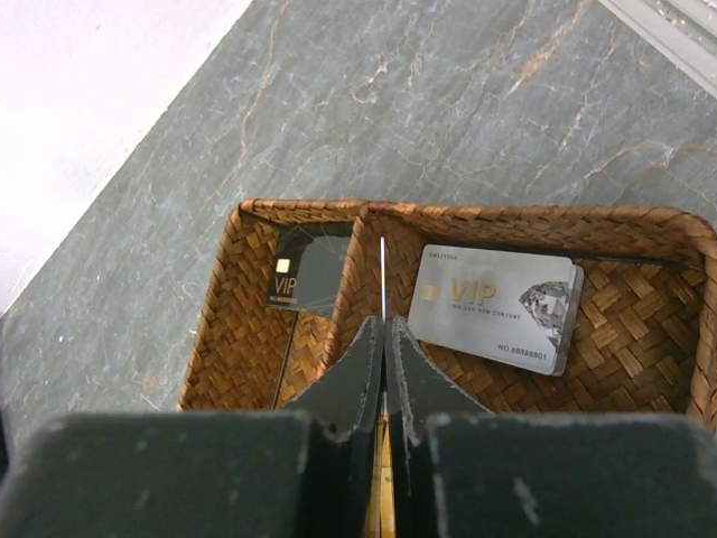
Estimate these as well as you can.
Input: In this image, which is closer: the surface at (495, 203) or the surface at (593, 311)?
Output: the surface at (593, 311)
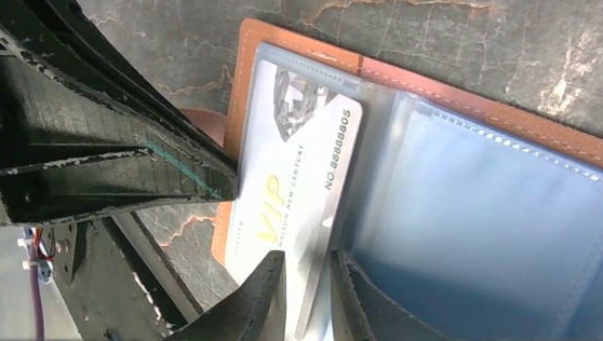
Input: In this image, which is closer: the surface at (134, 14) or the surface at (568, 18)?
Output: the surface at (568, 18)
